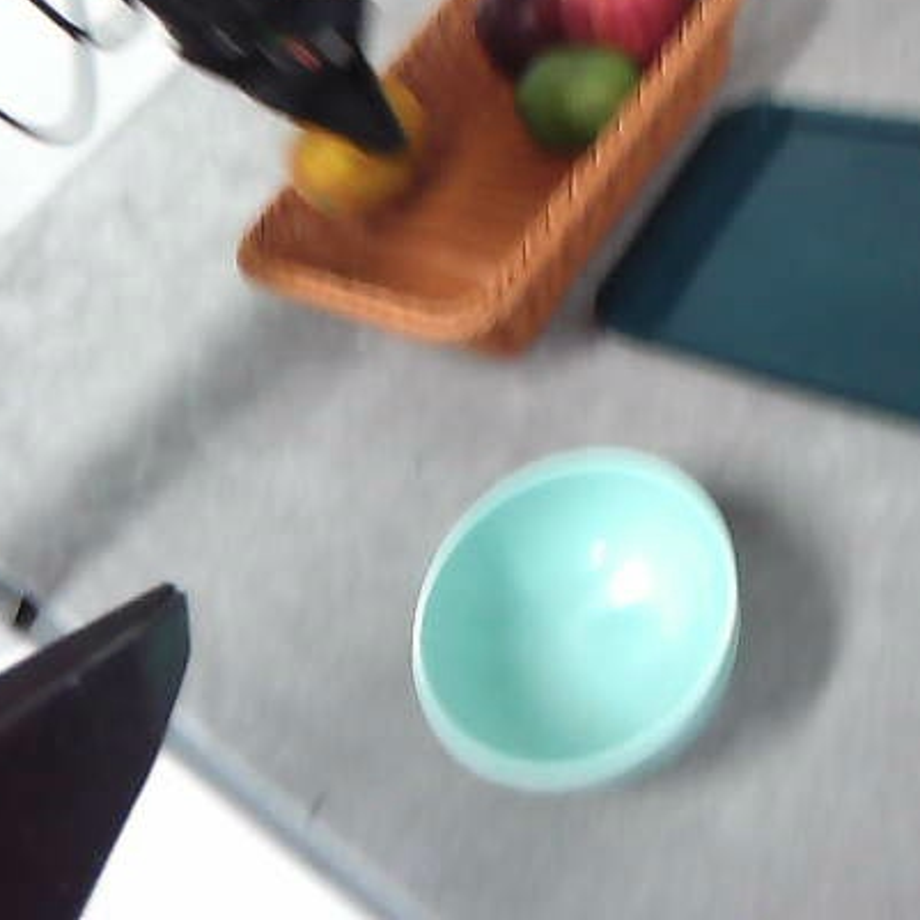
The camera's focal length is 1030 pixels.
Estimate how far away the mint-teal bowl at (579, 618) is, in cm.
37.9
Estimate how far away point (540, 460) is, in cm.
47.2
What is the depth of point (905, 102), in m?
0.518
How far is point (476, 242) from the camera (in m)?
0.565
